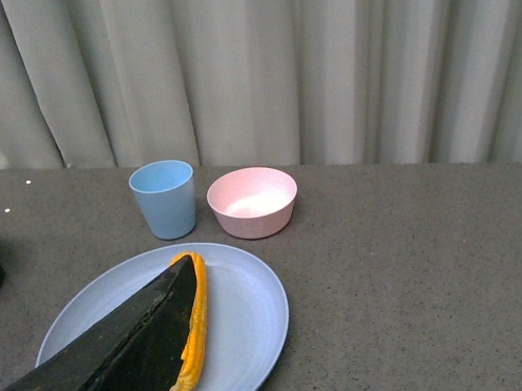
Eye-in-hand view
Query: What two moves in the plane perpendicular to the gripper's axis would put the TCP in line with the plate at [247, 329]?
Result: It's 8.4 cm left and 26.7 cm down in the gripper's frame.
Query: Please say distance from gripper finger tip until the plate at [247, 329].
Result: Estimated at 34.3 cm.
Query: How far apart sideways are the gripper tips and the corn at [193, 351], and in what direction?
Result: Close to 12.1 cm left.
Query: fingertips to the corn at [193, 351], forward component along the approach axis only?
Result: Around 15.7 cm to go.
